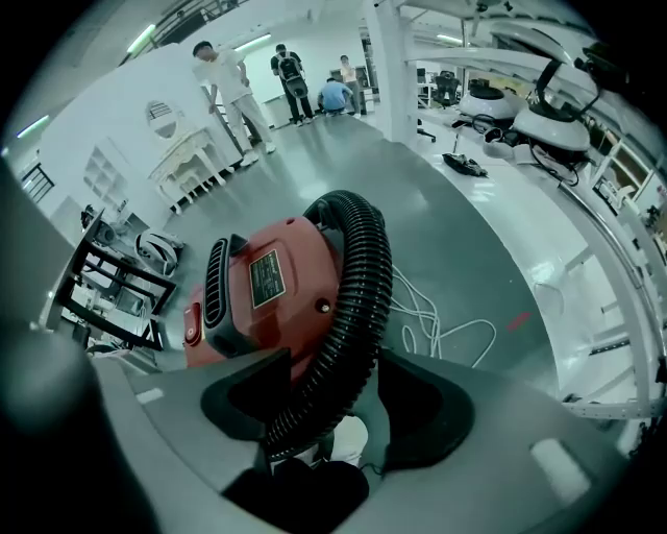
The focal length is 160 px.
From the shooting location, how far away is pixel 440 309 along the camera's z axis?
0.472 meters

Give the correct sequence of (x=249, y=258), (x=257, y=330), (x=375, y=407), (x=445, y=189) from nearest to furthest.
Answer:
(x=257, y=330), (x=249, y=258), (x=375, y=407), (x=445, y=189)

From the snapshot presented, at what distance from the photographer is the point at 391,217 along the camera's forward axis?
71.4 centimetres

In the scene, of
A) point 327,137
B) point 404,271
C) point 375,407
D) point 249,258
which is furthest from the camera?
point 327,137

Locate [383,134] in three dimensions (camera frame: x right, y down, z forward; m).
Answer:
(0.521, -1.420, 1.305)

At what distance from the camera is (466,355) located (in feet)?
1.241

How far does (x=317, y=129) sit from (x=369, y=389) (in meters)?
2.976

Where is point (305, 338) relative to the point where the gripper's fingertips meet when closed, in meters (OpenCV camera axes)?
(-0.015, 0.002, 0.013)

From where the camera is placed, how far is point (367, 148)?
1168 mm

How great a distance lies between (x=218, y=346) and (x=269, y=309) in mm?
54

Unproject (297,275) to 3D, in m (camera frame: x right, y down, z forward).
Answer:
(-0.033, 0.006, 0.145)

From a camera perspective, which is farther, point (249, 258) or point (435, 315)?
point (435, 315)

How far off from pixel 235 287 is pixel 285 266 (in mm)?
70

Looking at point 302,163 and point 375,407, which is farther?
point 302,163

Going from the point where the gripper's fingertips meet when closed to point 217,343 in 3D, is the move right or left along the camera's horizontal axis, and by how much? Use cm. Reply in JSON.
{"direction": "left", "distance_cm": 8.3}

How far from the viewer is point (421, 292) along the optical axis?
516mm

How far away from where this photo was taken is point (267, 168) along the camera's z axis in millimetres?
1514

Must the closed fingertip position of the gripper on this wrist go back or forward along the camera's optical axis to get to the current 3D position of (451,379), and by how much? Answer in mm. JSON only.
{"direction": "back", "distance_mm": 63}

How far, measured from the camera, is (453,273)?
0.515 meters

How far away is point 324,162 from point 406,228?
1.008 meters

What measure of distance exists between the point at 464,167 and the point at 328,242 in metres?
1.476

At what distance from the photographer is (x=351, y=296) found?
94mm

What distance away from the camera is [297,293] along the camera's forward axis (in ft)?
0.445

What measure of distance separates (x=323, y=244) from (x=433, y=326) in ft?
1.622

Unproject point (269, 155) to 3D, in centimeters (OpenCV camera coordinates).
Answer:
(-86.0, -154.2, 177.5)

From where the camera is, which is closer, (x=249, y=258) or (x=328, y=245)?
(x=328, y=245)

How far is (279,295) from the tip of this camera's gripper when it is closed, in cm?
6.2
